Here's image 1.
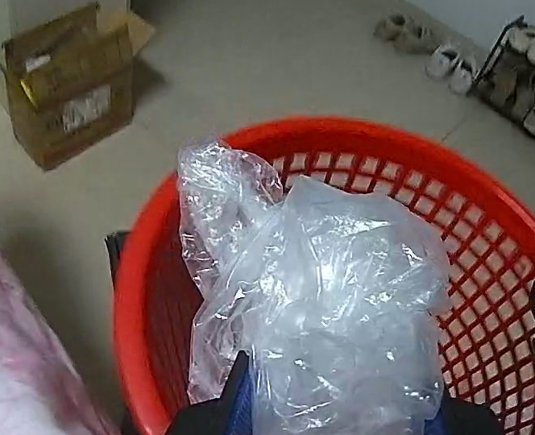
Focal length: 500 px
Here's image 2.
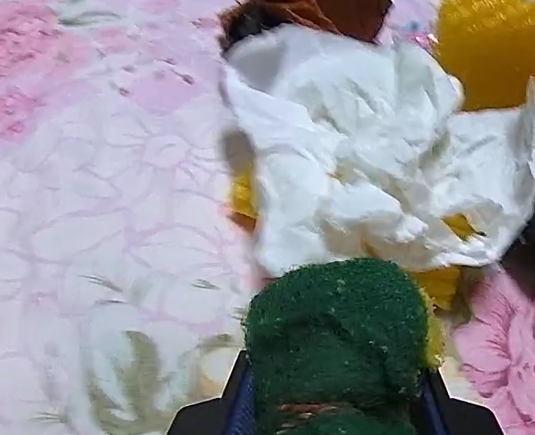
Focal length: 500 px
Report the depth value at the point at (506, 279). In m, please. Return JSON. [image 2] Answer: {"answer_m": 0.157}
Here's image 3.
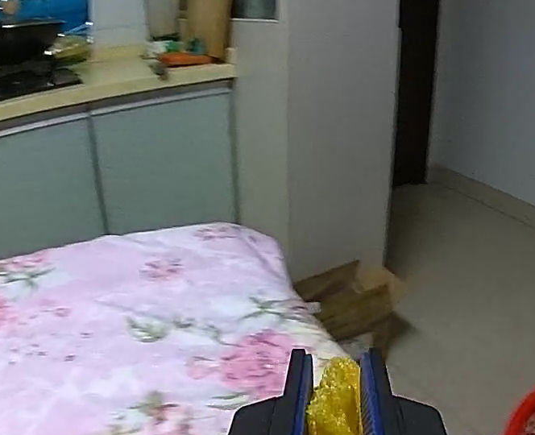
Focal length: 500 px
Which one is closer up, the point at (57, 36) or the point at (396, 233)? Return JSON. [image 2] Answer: {"answer": "point at (396, 233)"}
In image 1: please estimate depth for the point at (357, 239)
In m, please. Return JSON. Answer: {"answer_m": 0.118}
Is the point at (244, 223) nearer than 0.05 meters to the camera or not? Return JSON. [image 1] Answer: {"answer": false}
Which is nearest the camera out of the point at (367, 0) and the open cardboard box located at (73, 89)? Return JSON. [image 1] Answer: {"answer": "open cardboard box located at (73, 89)"}
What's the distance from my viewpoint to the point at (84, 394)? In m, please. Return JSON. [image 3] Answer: {"answer_m": 0.344}
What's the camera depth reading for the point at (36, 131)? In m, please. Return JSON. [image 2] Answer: {"answer_m": 0.183}
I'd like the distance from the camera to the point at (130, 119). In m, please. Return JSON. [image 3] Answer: {"answer_m": 1.176}
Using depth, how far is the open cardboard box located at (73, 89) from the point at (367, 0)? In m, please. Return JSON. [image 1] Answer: {"answer_m": 1.350}
